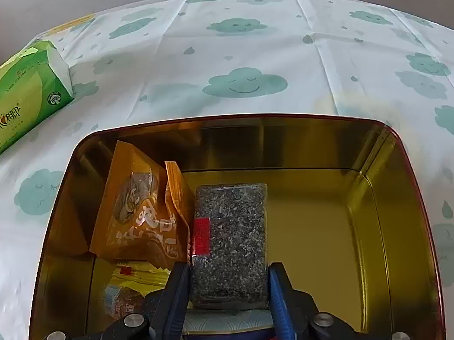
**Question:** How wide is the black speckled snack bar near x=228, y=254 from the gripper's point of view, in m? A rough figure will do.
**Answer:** 0.03 meters or so.

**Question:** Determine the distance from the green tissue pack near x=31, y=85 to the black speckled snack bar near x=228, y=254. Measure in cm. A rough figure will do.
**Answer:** I get 25 centimeters.

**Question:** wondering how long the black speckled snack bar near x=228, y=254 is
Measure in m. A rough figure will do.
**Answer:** That's around 0.06 meters.

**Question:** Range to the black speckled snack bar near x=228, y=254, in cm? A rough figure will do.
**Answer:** Around 12 centimeters.

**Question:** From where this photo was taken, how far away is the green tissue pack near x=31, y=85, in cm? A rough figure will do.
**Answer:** 19 centimeters or so.

